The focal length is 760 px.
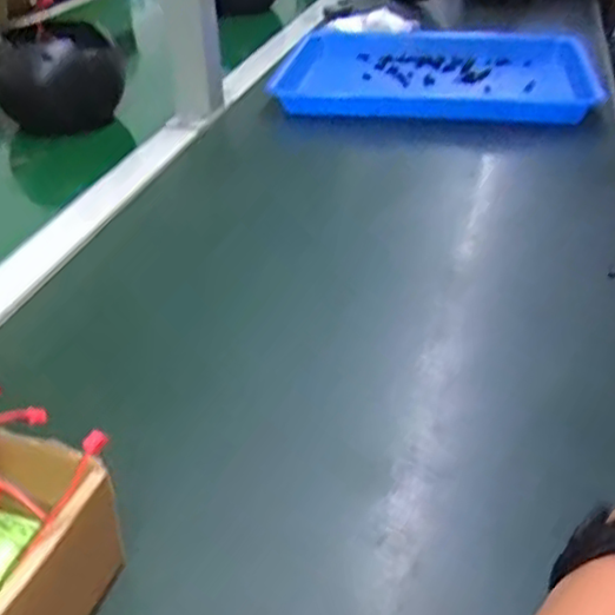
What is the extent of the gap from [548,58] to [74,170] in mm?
568

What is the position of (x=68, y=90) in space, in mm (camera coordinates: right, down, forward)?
(-236, -215, 752)

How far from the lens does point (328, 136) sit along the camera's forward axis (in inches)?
31.61

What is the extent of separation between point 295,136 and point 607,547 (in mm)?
632

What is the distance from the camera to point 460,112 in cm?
74.7

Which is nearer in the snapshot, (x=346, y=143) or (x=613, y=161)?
(x=613, y=161)

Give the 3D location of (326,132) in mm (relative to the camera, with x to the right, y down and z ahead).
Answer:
(21, -185, 802)

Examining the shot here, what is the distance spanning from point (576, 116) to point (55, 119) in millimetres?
518

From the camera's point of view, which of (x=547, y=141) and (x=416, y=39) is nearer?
(x=547, y=141)

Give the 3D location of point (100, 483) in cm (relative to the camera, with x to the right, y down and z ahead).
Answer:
(-8.0, 6.9, 29.4)

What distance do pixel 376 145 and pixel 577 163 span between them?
20.3 cm

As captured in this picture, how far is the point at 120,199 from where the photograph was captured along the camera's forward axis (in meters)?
0.587

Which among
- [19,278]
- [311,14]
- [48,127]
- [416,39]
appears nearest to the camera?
[19,278]

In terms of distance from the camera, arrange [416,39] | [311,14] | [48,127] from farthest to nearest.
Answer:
[311,14] → [416,39] → [48,127]

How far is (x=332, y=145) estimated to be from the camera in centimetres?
80.6

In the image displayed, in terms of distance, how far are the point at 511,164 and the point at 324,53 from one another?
311mm

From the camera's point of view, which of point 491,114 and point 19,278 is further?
point 491,114

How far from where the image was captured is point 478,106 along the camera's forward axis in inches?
28.59

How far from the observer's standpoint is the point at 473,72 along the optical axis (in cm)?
90.0

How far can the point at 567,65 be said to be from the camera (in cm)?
89.4

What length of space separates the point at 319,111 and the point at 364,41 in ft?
0.672

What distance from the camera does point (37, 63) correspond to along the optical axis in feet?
2.382

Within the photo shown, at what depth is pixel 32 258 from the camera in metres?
0.529
